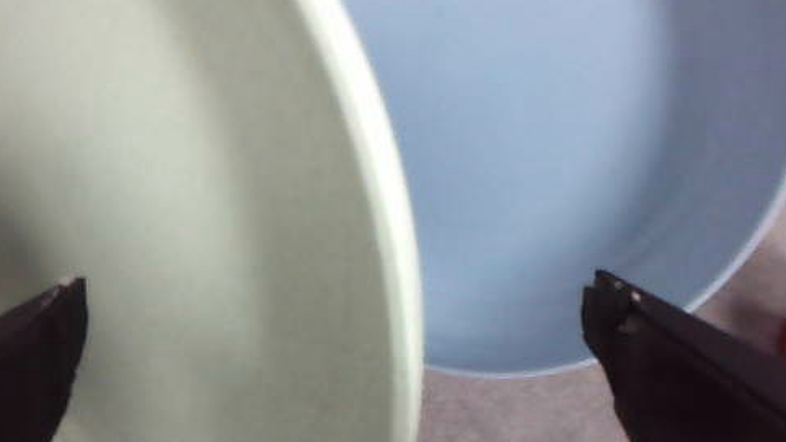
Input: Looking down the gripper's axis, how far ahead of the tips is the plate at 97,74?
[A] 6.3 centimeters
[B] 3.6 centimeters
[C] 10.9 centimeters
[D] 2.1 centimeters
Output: A
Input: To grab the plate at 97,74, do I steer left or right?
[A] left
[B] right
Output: A
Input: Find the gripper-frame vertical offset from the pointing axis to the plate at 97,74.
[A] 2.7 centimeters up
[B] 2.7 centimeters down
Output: A
